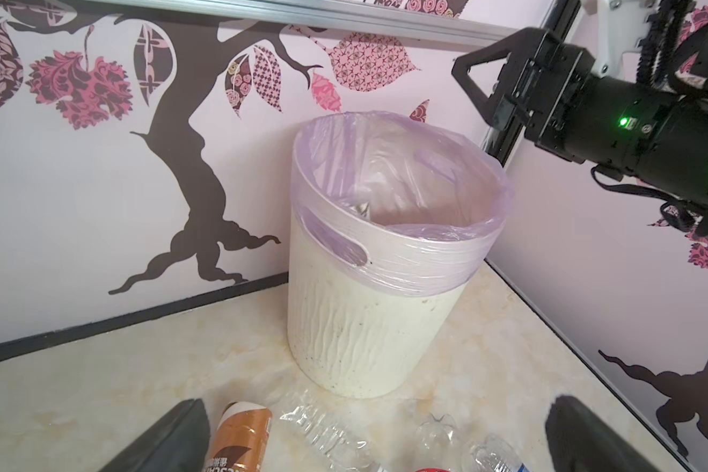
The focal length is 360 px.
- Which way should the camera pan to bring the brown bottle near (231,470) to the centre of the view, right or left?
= left
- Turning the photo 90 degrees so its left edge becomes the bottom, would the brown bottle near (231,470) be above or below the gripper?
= below
